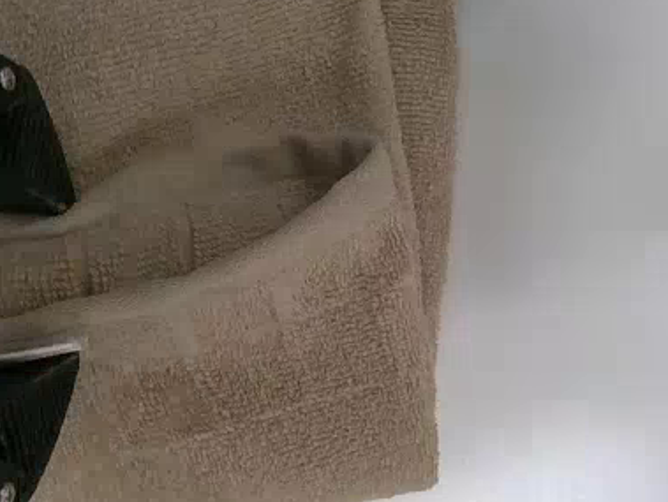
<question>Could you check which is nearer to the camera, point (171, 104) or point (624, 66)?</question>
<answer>point (171, 104)</answer>
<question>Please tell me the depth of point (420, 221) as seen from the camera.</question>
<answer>about 10.8 inches</answer>
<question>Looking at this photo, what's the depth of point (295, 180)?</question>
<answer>about 10.1 inches</answer>
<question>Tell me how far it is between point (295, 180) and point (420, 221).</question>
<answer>about 2.1 inches</answer>
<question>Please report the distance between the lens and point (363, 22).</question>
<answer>about 10.1 inches</answer>
